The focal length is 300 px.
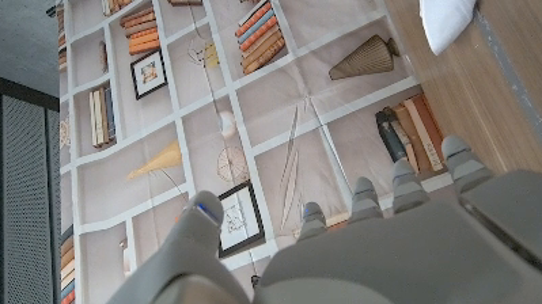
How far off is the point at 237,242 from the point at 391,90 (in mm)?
380

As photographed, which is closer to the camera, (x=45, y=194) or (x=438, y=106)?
(x=438, y=106)

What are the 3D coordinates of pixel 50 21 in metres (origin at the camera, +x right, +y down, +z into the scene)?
(-0.822, -0.455, 1.219)

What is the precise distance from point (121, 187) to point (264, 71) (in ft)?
1.29

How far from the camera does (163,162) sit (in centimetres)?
67.1

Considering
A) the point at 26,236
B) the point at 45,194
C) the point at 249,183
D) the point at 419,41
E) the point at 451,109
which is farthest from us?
the point at 45,194

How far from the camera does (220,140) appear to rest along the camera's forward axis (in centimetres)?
63.0

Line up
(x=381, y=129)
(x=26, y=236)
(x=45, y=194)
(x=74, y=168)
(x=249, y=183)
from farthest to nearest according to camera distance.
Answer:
(x=45, y=194), (x=26, y=236), (x=74, y=168), (x=249, y=183), (x=381, y=129)

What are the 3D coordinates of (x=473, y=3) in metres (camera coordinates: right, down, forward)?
(0.191, -0.129, 0.266)

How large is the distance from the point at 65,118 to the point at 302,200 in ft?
2.22

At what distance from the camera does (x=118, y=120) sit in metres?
0.76

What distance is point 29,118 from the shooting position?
4.797 ft

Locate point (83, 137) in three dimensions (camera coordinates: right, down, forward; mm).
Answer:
(-458, -32, 792)

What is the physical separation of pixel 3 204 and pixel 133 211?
0.96m

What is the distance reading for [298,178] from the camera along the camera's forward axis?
546 millimetres

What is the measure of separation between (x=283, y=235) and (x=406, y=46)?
1.240 ft

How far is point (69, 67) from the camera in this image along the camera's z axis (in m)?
0.89

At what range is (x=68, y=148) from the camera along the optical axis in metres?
0.80

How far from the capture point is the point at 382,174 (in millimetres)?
498

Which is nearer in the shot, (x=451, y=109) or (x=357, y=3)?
(x=451, y=109)

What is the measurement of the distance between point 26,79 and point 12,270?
752 millimetres

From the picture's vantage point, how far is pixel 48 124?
152.7 centimetres
